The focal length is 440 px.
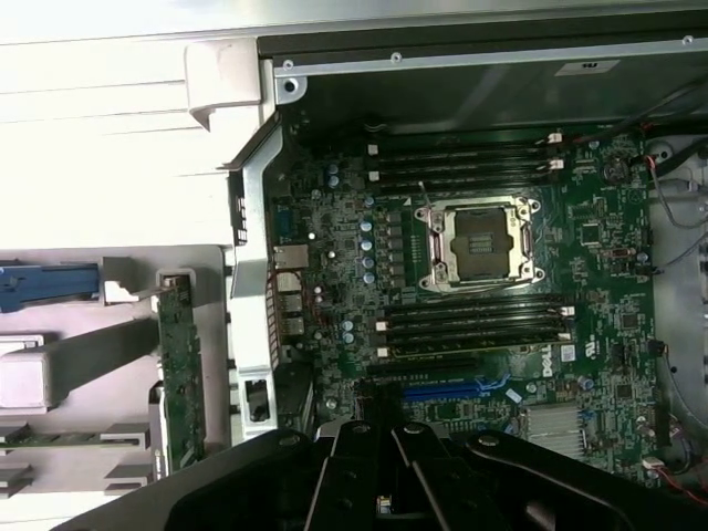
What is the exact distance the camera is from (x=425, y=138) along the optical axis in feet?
1.13

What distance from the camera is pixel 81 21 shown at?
35.9 centimetres

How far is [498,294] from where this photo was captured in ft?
1.16

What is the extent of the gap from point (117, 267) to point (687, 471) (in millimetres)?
497

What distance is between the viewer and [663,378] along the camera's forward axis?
0.36m

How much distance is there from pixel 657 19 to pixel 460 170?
0.518 ft

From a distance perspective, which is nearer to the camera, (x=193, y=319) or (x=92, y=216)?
(x=193, y=319)

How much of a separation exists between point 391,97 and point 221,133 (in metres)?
0.11

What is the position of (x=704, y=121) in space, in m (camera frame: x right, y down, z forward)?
(0.280, -0.119, 0.343)

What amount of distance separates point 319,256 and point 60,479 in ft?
0.96

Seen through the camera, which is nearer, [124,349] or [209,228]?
[124,349]

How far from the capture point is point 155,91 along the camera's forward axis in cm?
36.1

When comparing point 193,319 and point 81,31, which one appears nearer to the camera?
point 193,319

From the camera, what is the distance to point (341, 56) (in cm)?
19.8

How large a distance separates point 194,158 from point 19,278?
16.5 cm

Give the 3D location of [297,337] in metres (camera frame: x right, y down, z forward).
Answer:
(-0.044, 0.053, 0.345)

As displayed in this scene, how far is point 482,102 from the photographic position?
11.26 inches

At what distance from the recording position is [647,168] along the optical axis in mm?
348

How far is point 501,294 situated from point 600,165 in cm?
13.2

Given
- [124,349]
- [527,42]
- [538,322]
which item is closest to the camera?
[527,42]

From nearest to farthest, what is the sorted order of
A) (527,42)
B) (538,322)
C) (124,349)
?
1. (527,42)
2. (124,349)
3. (538,322)

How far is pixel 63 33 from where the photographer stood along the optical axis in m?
0.36

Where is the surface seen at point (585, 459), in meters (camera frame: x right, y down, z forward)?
(0.194, 0.157, 0.359)
